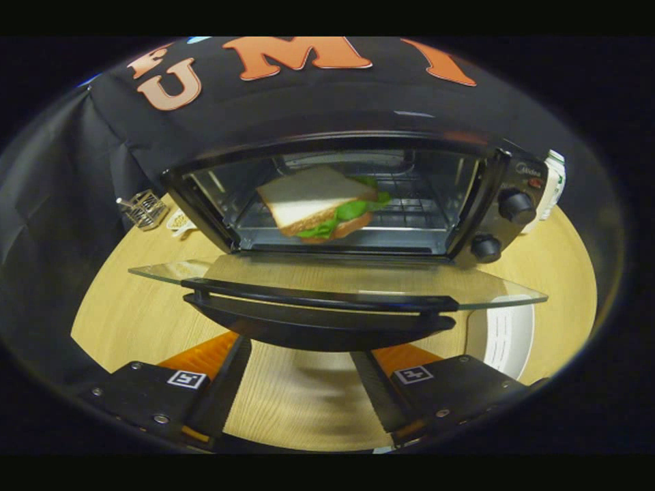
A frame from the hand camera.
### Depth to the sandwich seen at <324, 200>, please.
0.228 metres or so.

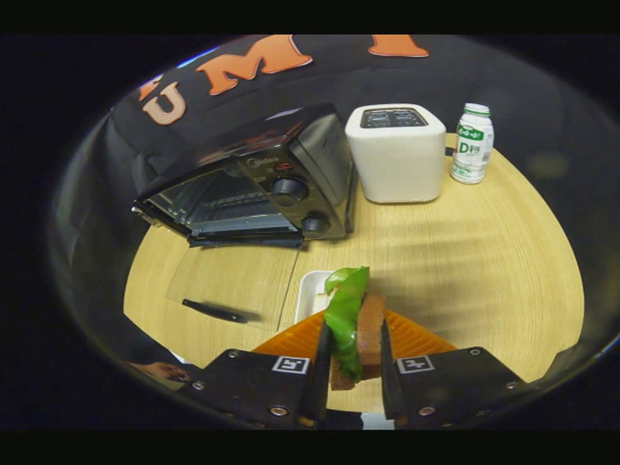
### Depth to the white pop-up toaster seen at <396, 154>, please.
0.213 metres or so.

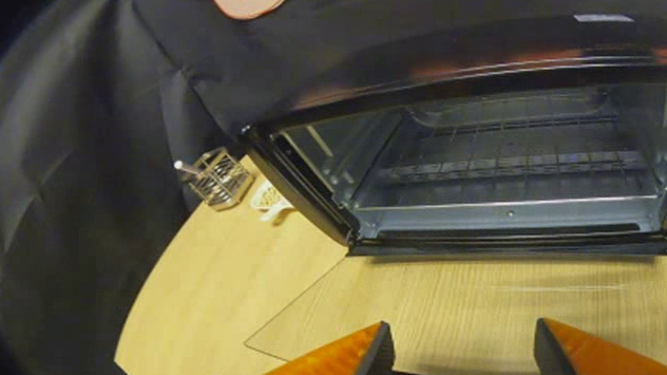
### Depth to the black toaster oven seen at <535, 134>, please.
0.321 metres or so.

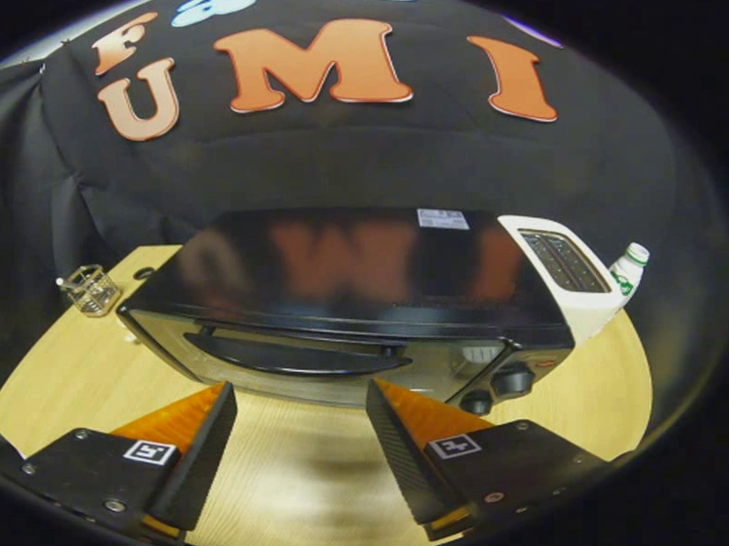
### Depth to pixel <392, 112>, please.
0.541 metres or so.

